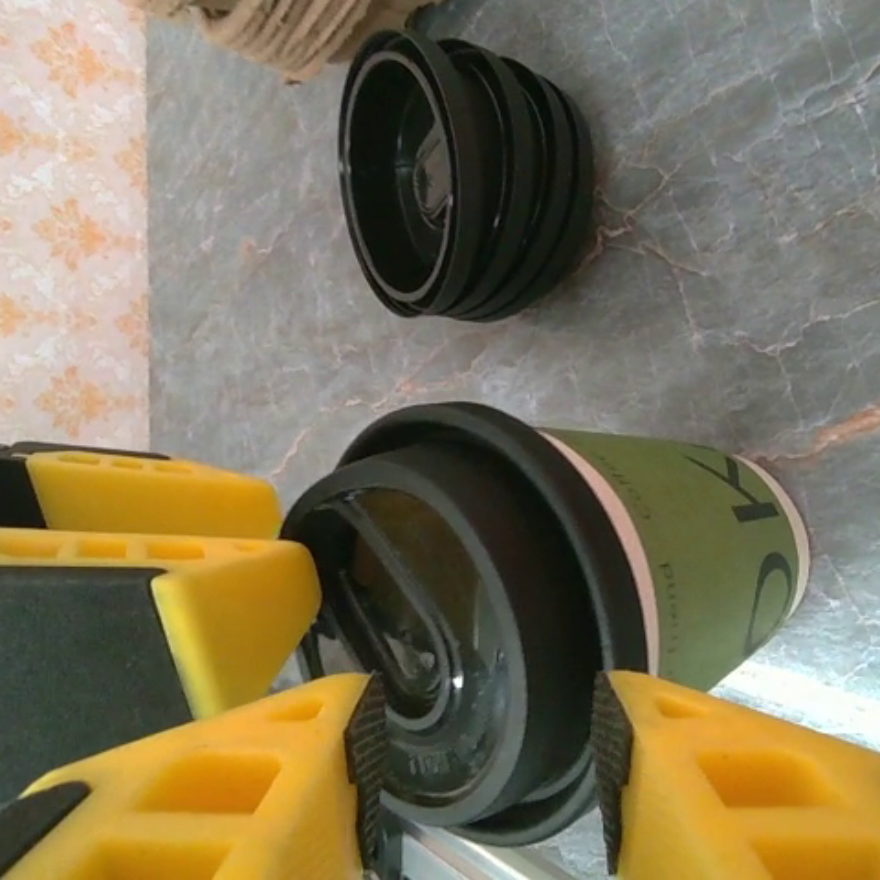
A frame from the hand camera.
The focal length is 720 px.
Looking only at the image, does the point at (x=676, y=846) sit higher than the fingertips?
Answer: Nope.
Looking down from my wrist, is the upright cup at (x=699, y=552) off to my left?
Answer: nope
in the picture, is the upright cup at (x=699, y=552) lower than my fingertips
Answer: Nope.
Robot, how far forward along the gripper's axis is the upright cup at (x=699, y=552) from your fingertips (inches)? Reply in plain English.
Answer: The gripper's remaining advance to be level with the upright cup at (x=699, y=552) is 2.1 inches.
